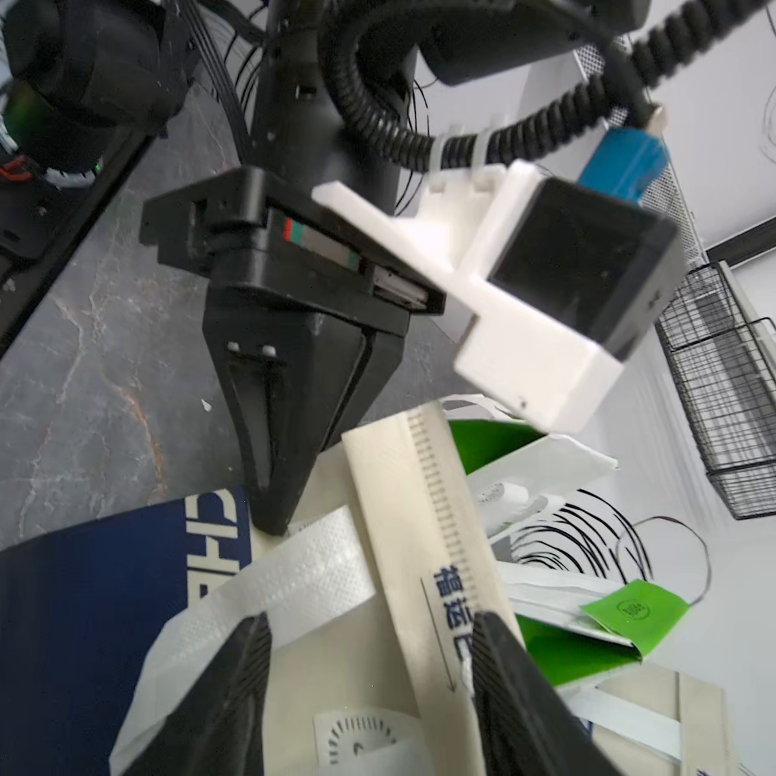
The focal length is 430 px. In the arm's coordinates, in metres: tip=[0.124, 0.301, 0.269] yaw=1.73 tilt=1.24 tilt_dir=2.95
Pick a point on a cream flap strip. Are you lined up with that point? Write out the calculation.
Cream flap strip: pixel (427, 538)
Spot straight below the gripper: (193, 662)
Error right in the picture ≈ 0.017 m
Error up in the picture ≈ 0.024 m
Picture right, in the arm's axes = (cos(yaw), sin(yaw)) = (cos(1.73), sin(1.73)) = (-0.159, 0.987)
Picture up, in the arm's axes = (-sin(yaw), cos(yaw)) = (-0.987, -0.159)
Move = error right · picture right + error up · picture up = 0.017 · (-0.159, 0.987) + 0.024 · (-0.987, -0.159) = (-0.026, 0.013) m
Target = tip + move = (0.124, 0.301) + (-0.026, 0.013) = (0.098, 0.314) m
Distance to move = √((-0.026)² + 0.013²) = 0.029 m
Lined up (within 0.02 m)? 0.029 ≥ 0.02, so no
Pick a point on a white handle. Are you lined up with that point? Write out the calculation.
White handle: pixel (294, 577)
Spot straight below the gripper: (193, 662)
Error right in the picture ≈ 0.003 m
Error up in the picture ≈ 0.018 m
Picture right, in the arm's axes = (cos(yaw), sin(yaw)) = (cos(1.73), sin(1.73)) = (-0.159, 0.987)
Picture up, in the arm's axes = (-sin(yaw), cos(yaw)) = (-0.987, -0.159)
Move = error right · picture right + error up · picture up = 0.003 · (-0.159, 0.987) + 0.018 · (-0.987, -0.159) = (-0.018, 0.000) m
Target = tip + move = (0.124, 0.301) + (-0.018, 0.000) = (0.106, 0.301) m
Distance to move = √((-0.018)² + 0.000²) = 0.018 m
Lined up (within 0.02 m)? 0.018 < 0.02, so yes
